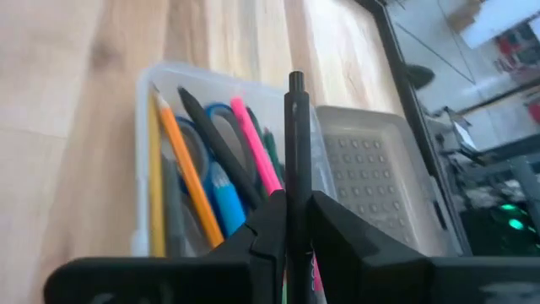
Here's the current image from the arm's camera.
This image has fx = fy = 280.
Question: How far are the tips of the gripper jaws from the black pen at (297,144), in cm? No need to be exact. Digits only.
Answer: 2

